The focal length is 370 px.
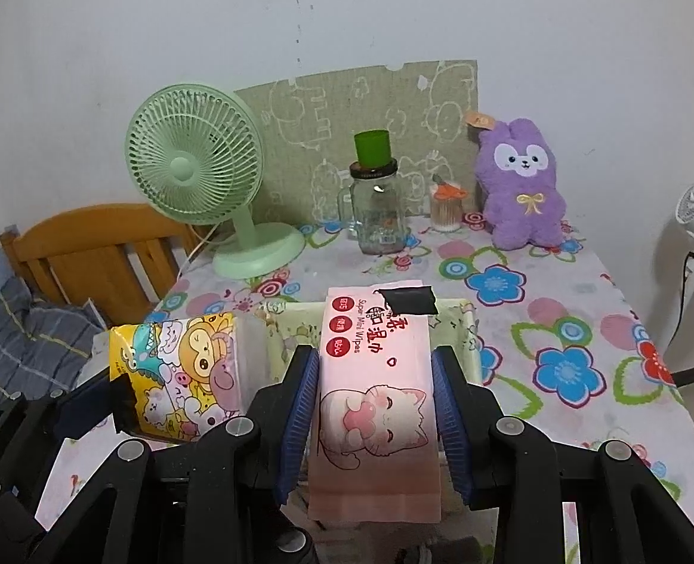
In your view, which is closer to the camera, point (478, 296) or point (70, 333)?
point (478, 296)

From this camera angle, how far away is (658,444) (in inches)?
8.63

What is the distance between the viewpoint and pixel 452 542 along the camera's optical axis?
0.195 metres

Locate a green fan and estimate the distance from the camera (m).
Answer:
[197, 172], 0.447 m

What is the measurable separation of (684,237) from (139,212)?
1.273 meters

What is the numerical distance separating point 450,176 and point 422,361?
579mm

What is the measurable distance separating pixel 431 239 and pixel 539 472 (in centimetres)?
55.2

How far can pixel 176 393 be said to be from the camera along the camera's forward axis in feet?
0.410

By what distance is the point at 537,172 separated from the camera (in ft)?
1.615

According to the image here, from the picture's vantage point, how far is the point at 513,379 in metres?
0.332

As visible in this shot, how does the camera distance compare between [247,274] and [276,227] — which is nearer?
[247,274]

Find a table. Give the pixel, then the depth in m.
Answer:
(574, 309), 0.392 m

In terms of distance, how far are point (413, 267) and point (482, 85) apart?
0.335m

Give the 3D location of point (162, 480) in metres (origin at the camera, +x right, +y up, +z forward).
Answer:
(-0.042, -0.044, 0.066)

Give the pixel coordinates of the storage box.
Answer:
[280, 339]

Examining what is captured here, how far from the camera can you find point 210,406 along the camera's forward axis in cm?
12.2

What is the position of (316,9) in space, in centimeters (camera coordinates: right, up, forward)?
(-6.0, 45.4, 49.3)

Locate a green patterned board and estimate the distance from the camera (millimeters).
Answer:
[413, 106], 571 millimeters

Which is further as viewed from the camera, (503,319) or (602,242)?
(602,242)

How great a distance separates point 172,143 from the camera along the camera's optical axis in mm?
423

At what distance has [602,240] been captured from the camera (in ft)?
2.095
